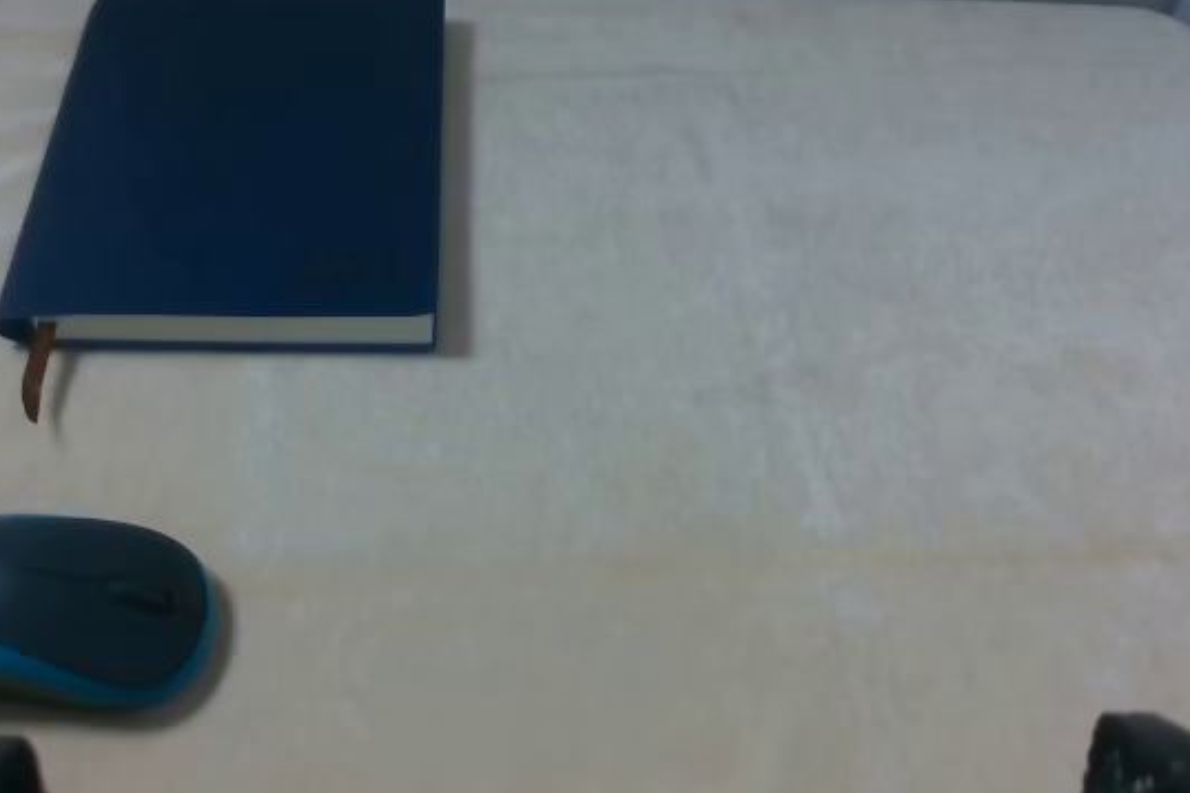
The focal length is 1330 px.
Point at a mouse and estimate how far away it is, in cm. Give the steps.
Pixel: (60, 610)
Edges: (36, 699), (49, 516)
Apparent size = √((49 - 36)² + (699 - 516)²) = 183 px
Actual size ≈ 5.3 cm
Depth = focal length · actual size / apparent size = 1330 · 5.3 / 183 = 38.5 cm
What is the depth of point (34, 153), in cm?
55.2
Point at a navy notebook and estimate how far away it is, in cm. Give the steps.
Pixel: (238, 189)
Edges: (44, 158), (440, 166)
Apparent size = √((440 - 44)² + (166 - 158)²) = 396 px
Actual size ≈ 15.6 cm
Depth = focal length · actual size / apparent size = 1330 · 15.6 / 396 = 52.4 cm
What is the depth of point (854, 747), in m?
0.399
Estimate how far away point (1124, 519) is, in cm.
45.6
